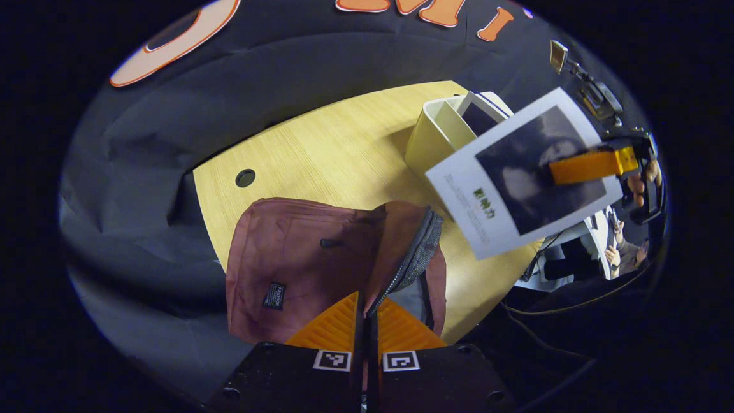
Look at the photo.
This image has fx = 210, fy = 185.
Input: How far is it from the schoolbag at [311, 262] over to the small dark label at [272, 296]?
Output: 99 mm
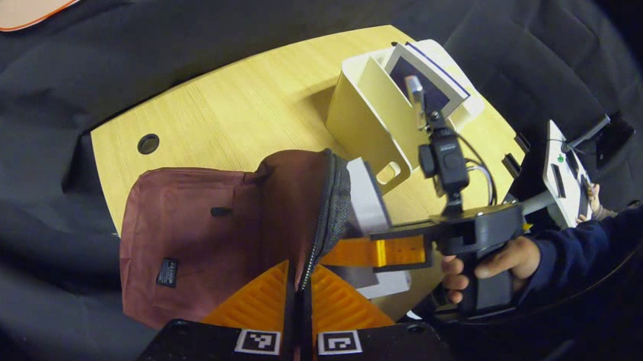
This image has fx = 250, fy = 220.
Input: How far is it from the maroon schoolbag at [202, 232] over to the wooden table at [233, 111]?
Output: 336 mm
